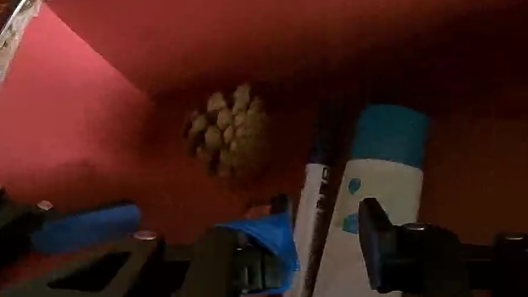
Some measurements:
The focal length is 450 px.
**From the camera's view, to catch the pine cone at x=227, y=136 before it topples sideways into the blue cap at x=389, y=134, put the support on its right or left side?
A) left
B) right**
B

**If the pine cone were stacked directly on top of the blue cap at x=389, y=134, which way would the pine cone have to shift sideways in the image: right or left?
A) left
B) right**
B

